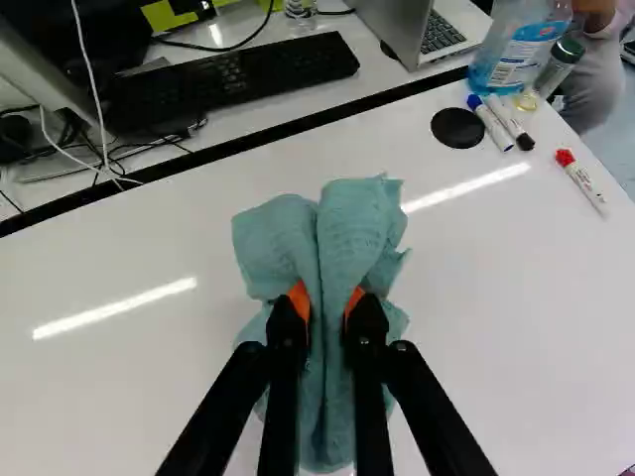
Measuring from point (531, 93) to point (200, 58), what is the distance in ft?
2.043

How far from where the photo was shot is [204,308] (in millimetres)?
315

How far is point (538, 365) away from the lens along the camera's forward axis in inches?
11.34

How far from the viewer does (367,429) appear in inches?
3.43

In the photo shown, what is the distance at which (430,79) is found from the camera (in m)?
0.443

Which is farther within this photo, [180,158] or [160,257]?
[180,158]

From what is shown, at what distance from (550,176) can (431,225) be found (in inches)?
8.70

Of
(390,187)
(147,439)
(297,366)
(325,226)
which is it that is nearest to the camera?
(297,366)

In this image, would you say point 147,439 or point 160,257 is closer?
point 147,439

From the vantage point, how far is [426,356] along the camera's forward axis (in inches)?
11.57

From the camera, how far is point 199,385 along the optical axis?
0.936 ft

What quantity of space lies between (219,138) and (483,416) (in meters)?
0.549

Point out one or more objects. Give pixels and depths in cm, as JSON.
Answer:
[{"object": "open laptop", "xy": [443, 35], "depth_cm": 45.3}, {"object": "red-capped marker", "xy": [582, 181], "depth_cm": 35.7}, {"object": "worktop", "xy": [128, 388], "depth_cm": 28.3}, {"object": "black keyboard", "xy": [234, 79], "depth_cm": 41.0}, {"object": "spray bottle", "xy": [510, 46], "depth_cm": 34.5}, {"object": "bunched green towel", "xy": [355, 224], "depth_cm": 13.0}]

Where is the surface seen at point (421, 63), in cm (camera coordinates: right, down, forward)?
(17.2, -33.4, 42.8)

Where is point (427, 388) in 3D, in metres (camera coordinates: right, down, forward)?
(0.044, 0.061, 0.102)

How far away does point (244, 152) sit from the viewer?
0.401 metres

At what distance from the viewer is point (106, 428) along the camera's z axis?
0.268 meters
